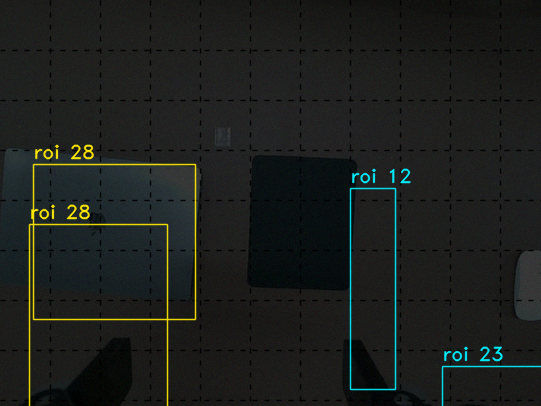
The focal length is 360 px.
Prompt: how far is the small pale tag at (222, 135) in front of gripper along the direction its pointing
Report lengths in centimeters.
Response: 40.5

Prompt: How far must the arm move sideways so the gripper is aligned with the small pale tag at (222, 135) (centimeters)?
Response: 4.9 left

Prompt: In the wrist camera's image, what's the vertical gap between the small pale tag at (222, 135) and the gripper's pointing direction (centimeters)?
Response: 14.4 up

